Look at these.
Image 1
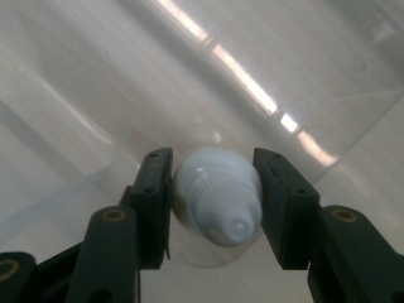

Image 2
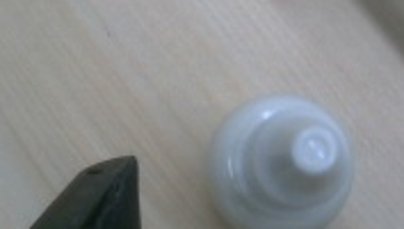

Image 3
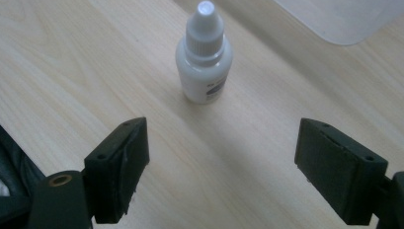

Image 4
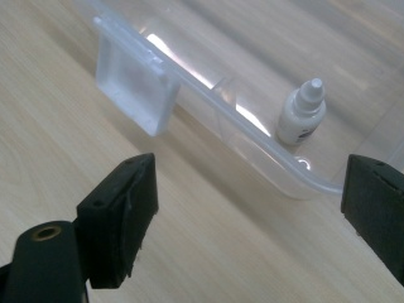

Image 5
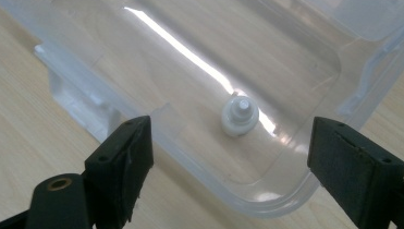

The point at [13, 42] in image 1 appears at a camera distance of 15 centimetres.
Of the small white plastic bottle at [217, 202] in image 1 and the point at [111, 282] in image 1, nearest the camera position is the point at [111, 282] in image 1.
